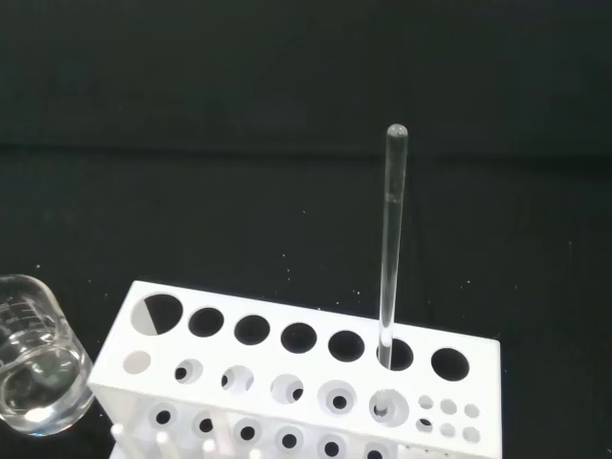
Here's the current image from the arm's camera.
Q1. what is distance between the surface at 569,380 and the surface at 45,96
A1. 57.1 cm

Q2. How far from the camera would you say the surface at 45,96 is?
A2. 63.0 cm

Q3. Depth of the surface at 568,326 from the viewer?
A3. 45.5 cm

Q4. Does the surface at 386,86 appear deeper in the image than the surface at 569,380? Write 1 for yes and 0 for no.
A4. 1

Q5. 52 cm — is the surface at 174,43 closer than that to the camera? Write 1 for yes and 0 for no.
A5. 0

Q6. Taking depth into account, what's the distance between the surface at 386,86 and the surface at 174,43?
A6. 25.7 cm

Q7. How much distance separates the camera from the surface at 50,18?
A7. 72.6 cm

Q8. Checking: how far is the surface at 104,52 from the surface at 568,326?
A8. 56.6 cm

